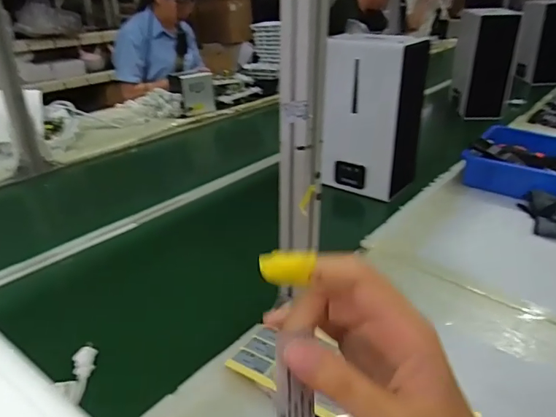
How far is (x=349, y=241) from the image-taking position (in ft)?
3.590

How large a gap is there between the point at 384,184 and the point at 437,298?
0.359 metres

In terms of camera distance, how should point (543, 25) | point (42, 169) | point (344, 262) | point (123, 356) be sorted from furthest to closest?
point (543, 25) → point (42, 169) → point (123, 356) → point (344, 262)

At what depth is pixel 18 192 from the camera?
1287 millimetres

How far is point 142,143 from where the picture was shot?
1441 mm

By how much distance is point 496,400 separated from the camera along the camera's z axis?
57.7 centimetres

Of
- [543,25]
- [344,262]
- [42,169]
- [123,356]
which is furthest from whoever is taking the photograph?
[543,25]

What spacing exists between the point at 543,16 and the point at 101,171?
2.015 meters

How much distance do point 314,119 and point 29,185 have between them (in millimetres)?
1067

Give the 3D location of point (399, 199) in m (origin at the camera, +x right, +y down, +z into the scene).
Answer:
(0.278, -0.021, 1.038)

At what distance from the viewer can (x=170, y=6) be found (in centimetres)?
186.3

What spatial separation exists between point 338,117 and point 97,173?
0.791m

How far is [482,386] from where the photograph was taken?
0.602m

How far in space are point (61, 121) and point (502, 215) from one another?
123.8 centimetres

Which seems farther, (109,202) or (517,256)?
(109,202)

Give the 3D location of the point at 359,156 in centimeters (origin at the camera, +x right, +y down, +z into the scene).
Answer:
(18.7, -12.0, 104.3)

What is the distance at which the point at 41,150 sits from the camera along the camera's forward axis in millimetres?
1245

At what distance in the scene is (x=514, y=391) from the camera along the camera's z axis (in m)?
0.571

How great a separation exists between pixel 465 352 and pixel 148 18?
67.07 inches

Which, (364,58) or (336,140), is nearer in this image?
(364,58)

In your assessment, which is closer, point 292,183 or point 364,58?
point 292,183

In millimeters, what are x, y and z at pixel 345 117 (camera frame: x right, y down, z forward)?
(152, -206, 1020)

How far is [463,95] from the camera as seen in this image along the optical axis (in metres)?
1.582
